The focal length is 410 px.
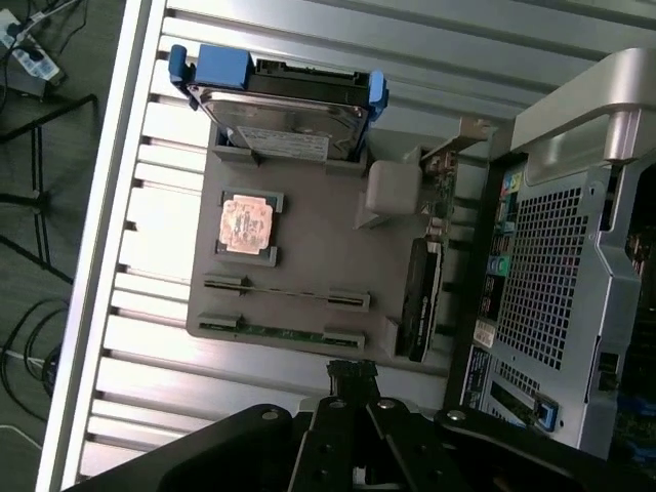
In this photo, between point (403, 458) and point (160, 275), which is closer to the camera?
point (403, 458)

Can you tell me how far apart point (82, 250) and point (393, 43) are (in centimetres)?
34.5

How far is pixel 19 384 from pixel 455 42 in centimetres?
143.0

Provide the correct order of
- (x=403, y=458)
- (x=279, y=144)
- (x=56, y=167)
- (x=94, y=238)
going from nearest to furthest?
(x=403, y=458) → (x=279, y=144) → (x=94, y=238) → (x=56, y=167)

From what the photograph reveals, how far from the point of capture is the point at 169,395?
1.213 feet

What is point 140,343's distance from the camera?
0.369 m

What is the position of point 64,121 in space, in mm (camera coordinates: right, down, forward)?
(-778, -383, 1181)

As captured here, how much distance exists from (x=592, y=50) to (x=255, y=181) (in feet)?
1.115

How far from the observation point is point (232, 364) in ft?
1.212

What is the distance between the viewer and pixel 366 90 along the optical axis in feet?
0.710

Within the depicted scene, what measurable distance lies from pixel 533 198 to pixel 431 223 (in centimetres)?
7.7

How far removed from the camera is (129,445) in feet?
1.215

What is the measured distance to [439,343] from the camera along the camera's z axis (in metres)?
0.373

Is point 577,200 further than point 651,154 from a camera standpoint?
Yes

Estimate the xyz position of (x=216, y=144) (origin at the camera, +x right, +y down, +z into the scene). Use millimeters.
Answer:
(-89, -87, 326)

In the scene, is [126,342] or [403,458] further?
[126,342]

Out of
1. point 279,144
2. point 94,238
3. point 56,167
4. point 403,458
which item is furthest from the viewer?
point 56,167

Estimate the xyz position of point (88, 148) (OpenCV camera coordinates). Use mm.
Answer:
(-705, -305, 1183)

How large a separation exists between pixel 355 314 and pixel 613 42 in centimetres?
35.3

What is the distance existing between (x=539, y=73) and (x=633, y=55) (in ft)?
0.603

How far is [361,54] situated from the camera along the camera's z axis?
1.219ft

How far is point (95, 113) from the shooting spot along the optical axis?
1.183 m

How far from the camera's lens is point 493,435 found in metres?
0.092
